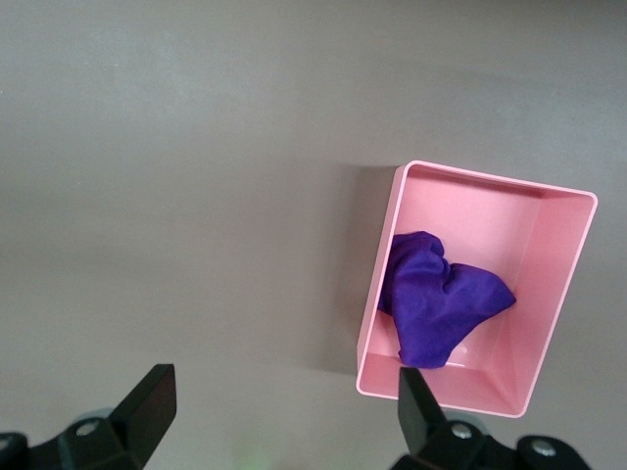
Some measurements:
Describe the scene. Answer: A rectangular container with a crumpled purple cloth in it sits on a plain grey surface, seen from above. Two black gripper fingers reach in from the bottom edge of the photo, one of them overlapping the container's near edge.
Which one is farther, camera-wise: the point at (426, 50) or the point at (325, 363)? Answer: the point at (325, 363)
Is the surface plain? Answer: Yes, it's plain grey.
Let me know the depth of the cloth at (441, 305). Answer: approx. 550 millimeters
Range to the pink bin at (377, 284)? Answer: approx. 499 millimeters
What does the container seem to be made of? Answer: Plastic, by the look of it.
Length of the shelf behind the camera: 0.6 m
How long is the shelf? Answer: 0.6 m
